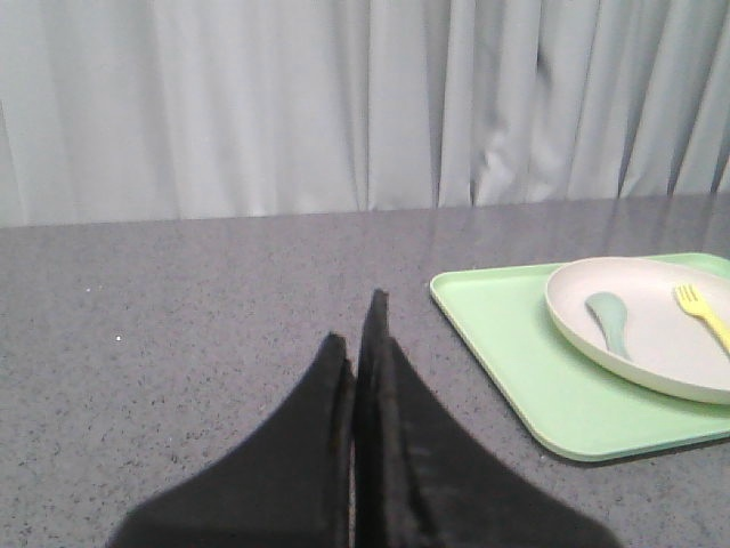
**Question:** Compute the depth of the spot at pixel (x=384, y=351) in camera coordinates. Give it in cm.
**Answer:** about 10.7 cm

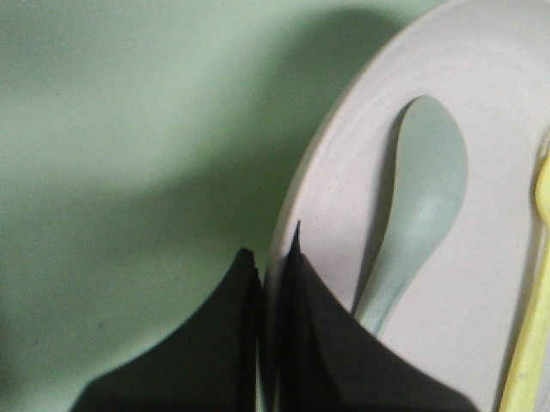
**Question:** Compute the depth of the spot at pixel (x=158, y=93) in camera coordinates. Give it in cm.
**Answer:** about 16.1 cm

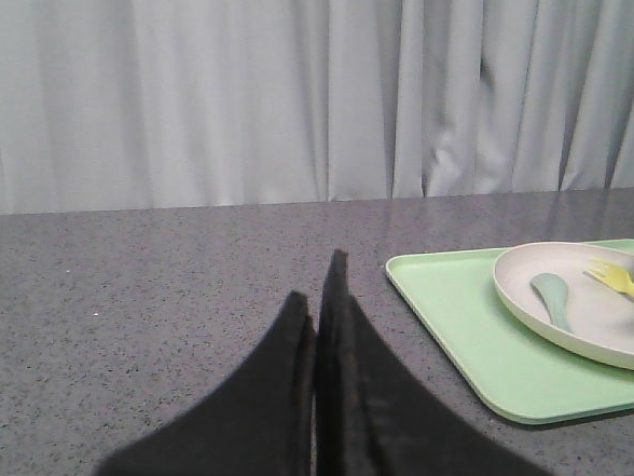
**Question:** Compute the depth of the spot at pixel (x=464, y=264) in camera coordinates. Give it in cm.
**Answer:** about 62.3 cm

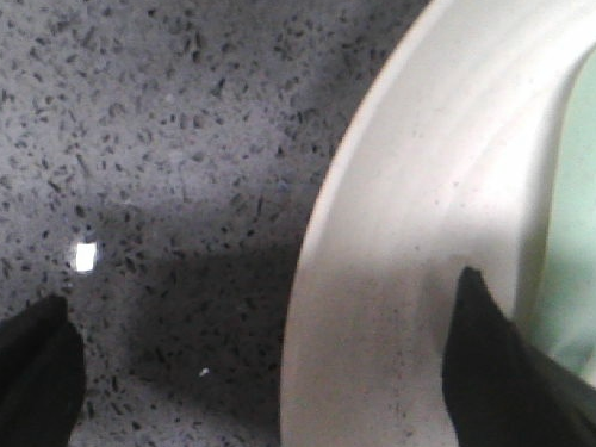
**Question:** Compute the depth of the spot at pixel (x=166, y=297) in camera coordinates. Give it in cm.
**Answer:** about 13.2 cm

